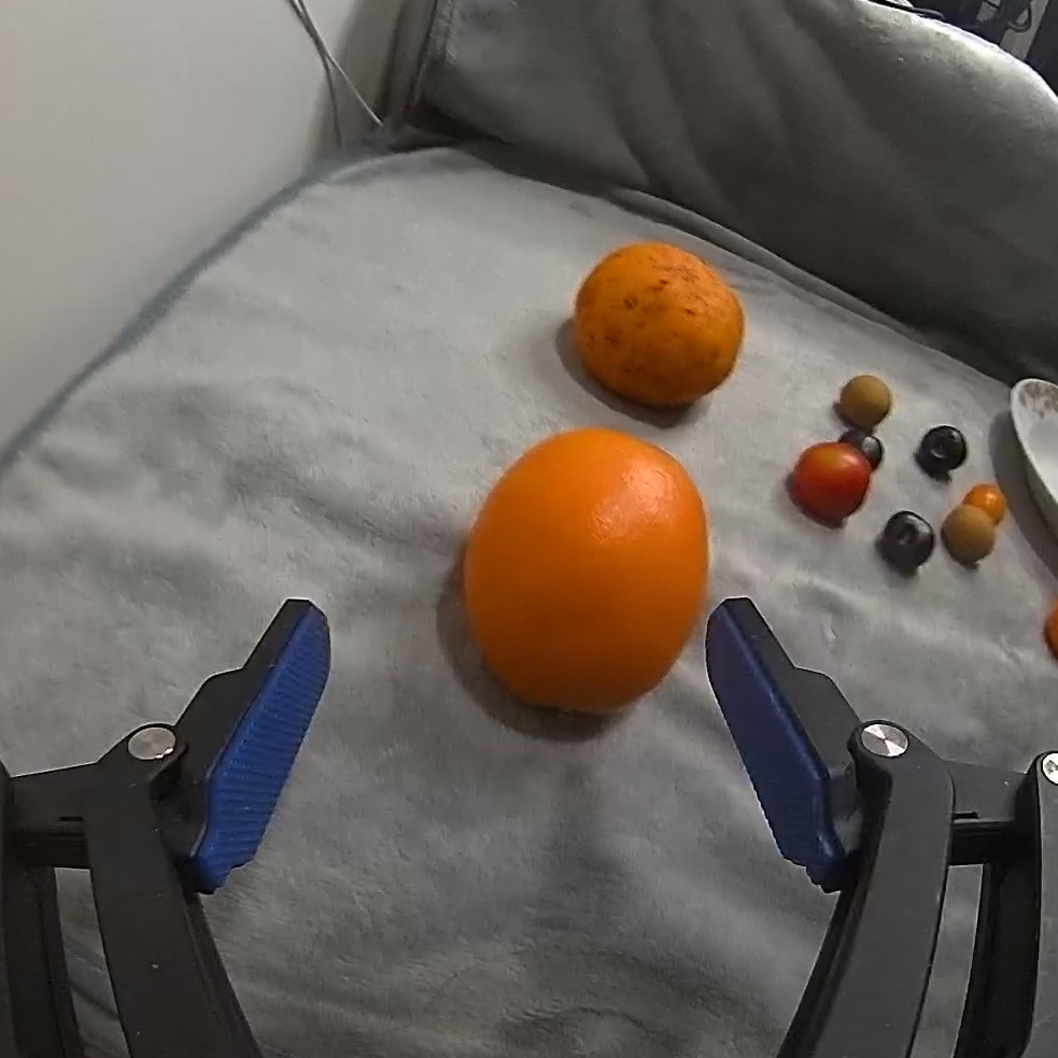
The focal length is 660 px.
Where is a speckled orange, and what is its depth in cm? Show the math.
Pixel: (656, 323)
Edges: (577, 290), (736, 362)
Size in the image = √((736 - 577)² + (362 - 290)²) = 175 px
Physical size ≈ 7.1 cm
Depth = focal length × physical size / size in the image = 660 × 7.1 / 175 = 26.8 cm
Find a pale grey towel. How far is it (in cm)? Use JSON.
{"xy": [210, 475], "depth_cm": 19.7}
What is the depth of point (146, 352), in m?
0.23
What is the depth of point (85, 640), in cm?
14.7
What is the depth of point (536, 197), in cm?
38.3
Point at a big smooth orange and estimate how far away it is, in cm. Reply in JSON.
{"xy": [588, 566], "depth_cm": 14.7}
